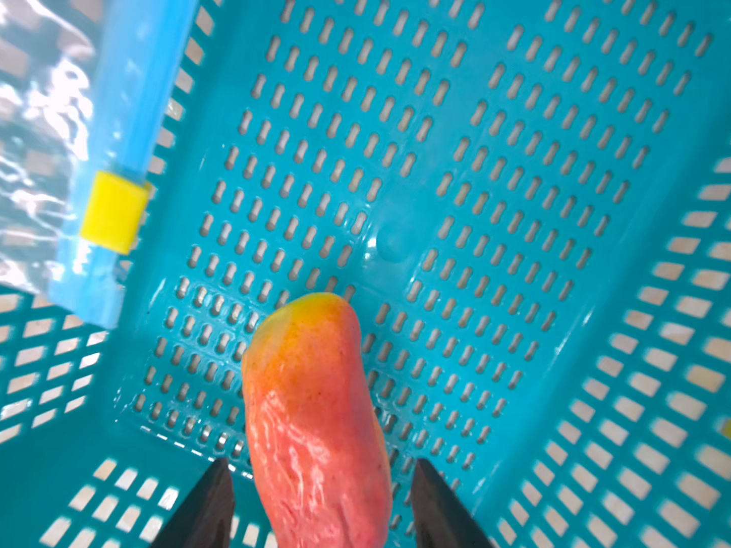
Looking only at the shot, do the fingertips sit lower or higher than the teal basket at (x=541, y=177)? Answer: lower
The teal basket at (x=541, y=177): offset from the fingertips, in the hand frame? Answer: right: 3.6 inches, up: 2.5 inches, forward: 3.5 inches
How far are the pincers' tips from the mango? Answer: 0.9 inches
